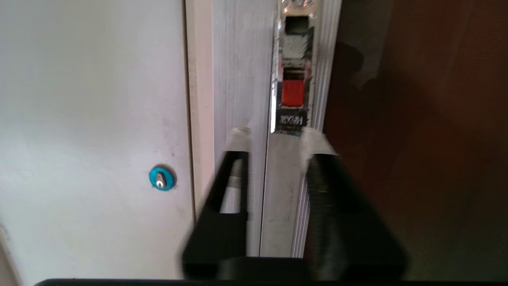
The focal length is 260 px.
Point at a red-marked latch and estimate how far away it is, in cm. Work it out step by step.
Location: (293, 92)
Endpoints: (293, 80), (293, 107)
Apparent span = 107 − 80 = 27 px
True span ≈ 1.4 cm
Depth = focal length × true span / apparent span = 260 × 1.4 / 27 = 13.5 cm
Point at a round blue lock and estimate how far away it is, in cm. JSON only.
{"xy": [162, 178], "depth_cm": 46.1}
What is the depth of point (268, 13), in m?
0.13
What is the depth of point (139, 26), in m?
0.38
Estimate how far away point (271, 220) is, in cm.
17.1
